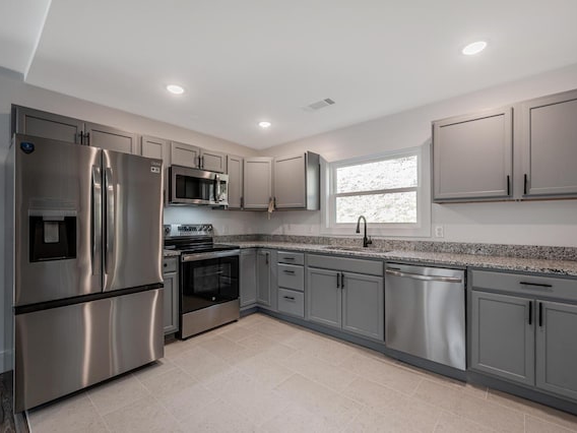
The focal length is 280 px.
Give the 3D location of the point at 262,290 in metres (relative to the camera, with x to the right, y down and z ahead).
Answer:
(-0.34, 0.98, 3.73)

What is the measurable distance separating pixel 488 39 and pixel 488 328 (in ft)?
6.84

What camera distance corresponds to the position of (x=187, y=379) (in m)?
2.26

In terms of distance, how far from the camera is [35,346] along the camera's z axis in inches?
73.0

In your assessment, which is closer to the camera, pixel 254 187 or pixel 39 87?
pixel 39 87

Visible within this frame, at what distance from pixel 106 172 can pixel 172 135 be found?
166 centimetres

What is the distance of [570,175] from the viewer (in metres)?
2.10

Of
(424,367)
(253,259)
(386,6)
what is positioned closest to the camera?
(386,6)

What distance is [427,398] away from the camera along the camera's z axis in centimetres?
204

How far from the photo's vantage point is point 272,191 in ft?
13.6

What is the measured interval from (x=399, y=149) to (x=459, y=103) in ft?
2.33

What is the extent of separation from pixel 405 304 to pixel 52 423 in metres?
2.69

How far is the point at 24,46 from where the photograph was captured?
212 centimetres

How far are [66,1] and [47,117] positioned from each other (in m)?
1.25

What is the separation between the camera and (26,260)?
71.5 inches

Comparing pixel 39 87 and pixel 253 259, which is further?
pixel 253 259

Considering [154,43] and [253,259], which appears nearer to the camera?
[154,43]

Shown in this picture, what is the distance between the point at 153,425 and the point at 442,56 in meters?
3.26

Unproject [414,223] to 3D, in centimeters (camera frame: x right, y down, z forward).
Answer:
(142, 7, 316)

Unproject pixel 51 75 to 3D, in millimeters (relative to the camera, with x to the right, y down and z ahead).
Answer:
(-2052, -1219, 2424)

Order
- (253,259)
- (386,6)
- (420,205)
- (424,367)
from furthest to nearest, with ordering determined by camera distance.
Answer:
(253,259), (420,205), (424,367), (386,6)

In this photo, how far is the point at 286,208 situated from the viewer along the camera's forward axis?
397 centimetres

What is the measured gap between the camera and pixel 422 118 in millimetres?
3077
